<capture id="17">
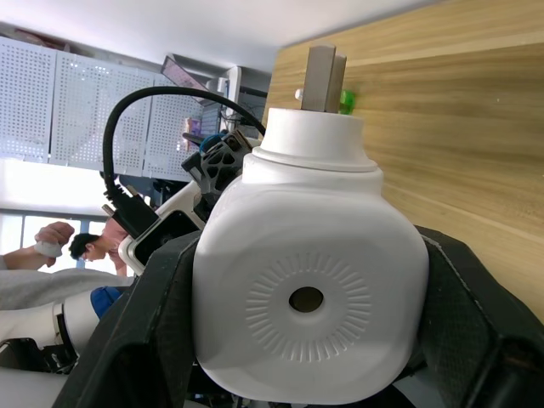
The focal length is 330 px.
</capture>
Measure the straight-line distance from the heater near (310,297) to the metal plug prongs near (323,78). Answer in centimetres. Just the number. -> 5.4
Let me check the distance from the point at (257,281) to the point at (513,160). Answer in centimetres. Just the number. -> 26.7
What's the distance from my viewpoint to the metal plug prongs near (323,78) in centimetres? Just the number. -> 7.9
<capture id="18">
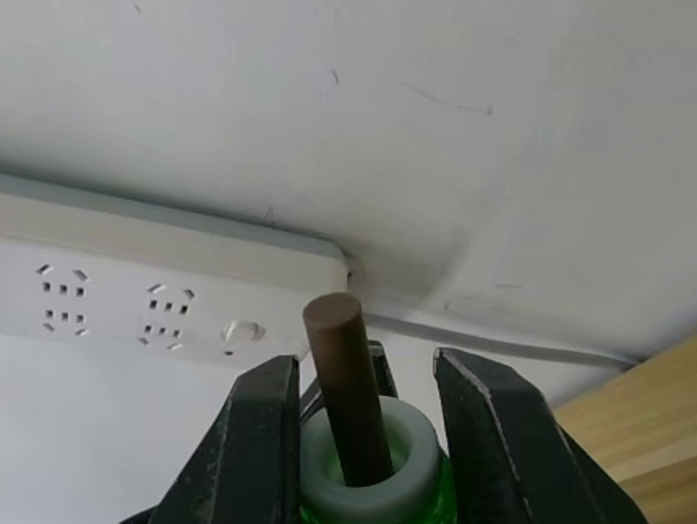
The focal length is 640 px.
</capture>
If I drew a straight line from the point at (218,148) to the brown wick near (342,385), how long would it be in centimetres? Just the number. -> 16.3
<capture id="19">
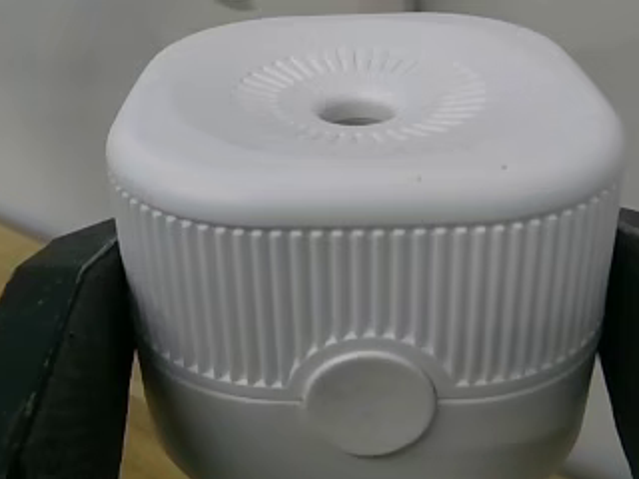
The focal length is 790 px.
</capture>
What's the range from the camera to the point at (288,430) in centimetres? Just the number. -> 8.1
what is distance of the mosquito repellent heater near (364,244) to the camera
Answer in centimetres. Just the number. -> 7.2
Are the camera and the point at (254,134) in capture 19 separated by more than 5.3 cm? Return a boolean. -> True
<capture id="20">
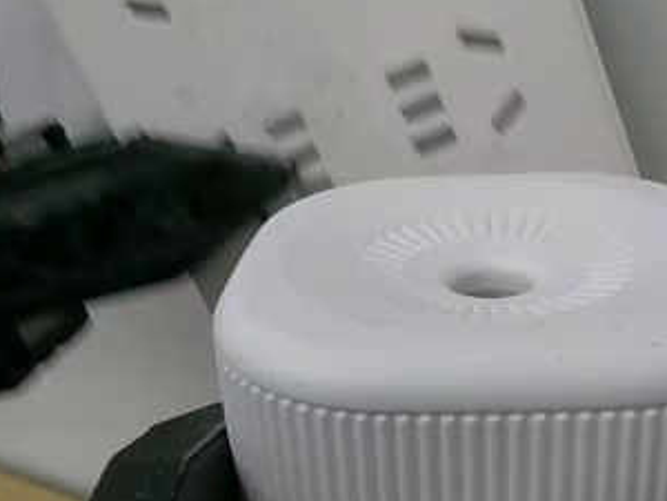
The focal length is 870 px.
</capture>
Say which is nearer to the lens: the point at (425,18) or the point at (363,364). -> point at (363,364)
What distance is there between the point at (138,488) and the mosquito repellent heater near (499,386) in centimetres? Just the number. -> 3.3
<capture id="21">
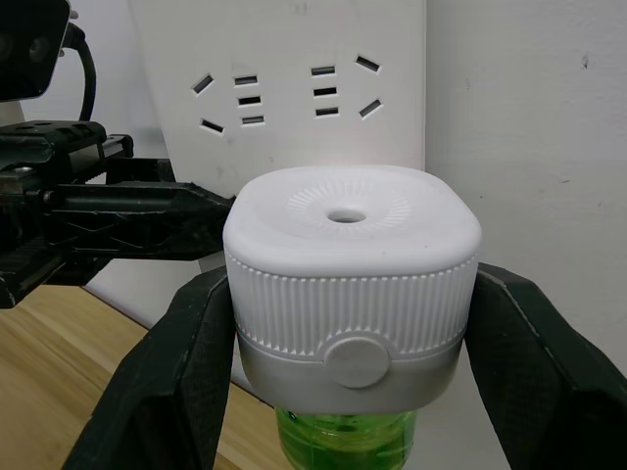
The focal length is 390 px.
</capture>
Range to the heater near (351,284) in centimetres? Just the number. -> 6.9
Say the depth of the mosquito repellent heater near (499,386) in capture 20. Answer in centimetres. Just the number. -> 6.8
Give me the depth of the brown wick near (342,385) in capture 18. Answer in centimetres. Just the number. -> 7.9
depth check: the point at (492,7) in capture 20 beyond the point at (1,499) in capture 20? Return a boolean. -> False
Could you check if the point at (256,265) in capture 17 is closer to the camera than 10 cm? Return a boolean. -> True
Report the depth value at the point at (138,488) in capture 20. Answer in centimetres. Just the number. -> 7.6
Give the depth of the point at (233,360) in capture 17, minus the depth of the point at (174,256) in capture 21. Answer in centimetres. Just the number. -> -4.9
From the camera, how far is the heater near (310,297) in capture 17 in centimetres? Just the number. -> 8.3
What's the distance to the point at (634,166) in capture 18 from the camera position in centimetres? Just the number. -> 22.6
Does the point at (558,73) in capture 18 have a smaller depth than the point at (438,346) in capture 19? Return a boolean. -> False
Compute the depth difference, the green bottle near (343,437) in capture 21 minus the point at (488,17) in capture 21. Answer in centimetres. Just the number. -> -3.3
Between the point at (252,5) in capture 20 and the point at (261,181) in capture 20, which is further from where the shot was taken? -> point at (252,5) in capture 20
